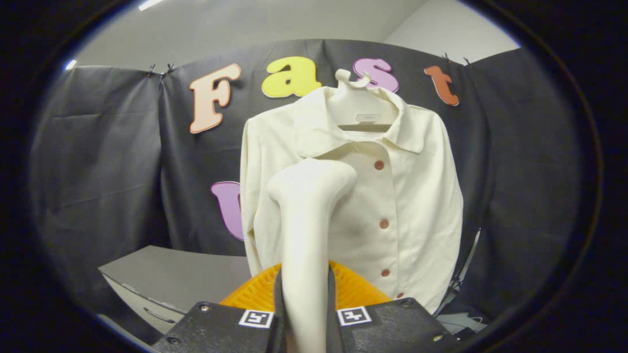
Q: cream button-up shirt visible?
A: yes
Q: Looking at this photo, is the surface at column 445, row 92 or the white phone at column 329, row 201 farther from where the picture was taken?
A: no white phone visible
